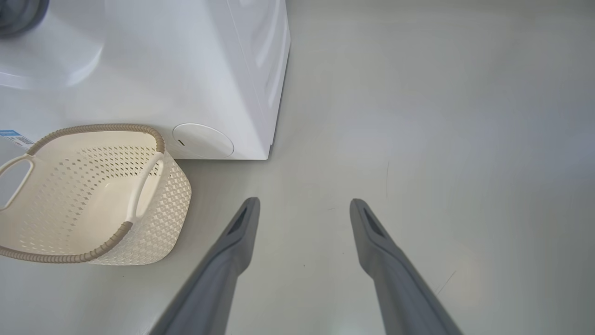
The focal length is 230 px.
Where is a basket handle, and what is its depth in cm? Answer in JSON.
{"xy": [158, 157], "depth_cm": 33.4}
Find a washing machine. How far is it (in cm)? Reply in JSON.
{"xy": [170, 65], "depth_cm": 28.1}
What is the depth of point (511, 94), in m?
0.484
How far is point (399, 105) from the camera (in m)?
0.505
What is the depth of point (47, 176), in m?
0.411
